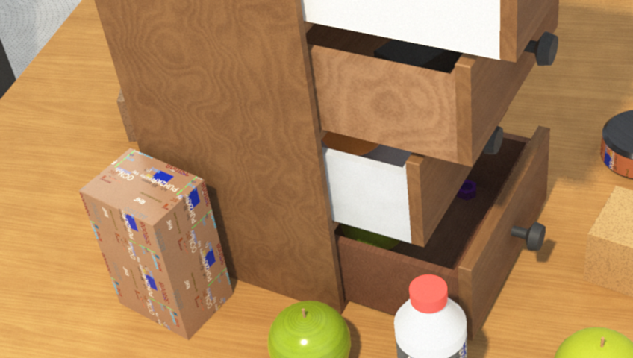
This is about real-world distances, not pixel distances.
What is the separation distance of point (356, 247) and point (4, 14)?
2649 millimetres

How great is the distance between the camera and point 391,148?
37.60 inches

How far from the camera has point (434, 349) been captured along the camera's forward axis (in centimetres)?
79.8

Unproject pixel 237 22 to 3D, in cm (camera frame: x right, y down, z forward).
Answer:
(-6.1, -12.1, 77.1)

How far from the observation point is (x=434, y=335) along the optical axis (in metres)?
0.796

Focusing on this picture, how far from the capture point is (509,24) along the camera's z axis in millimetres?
665

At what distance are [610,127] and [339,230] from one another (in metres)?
0.313

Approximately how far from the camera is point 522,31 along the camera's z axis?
0.679 meters

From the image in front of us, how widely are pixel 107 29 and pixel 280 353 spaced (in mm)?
316

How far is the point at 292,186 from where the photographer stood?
86.9 cm

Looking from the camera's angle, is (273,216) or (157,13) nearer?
(157,13)

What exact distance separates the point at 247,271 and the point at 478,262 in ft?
0.812

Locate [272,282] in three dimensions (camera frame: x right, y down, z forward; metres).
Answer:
(-0.043, 0.101, 0.980)

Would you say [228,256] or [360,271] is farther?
[228,256]

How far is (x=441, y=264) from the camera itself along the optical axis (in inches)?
38.52

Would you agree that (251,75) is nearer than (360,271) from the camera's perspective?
Yes

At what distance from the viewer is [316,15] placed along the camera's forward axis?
74.6 centimetres
